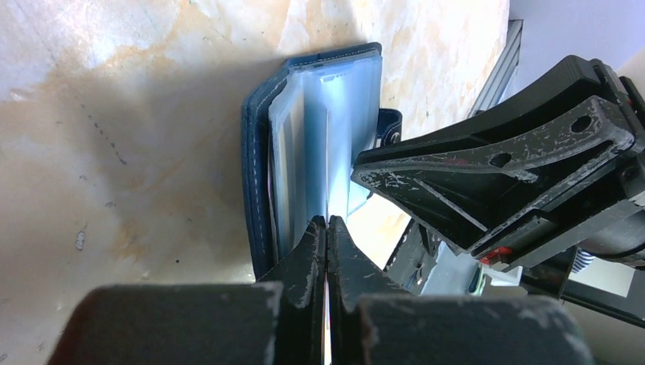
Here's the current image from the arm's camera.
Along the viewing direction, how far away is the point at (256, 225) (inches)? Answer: 5.7 inches
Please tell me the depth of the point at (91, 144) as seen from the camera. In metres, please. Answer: 0.101 metres
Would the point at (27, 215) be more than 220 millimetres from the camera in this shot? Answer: no
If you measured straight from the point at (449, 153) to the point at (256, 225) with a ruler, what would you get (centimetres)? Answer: 10.0 centimetres
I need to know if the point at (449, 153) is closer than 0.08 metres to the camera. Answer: no
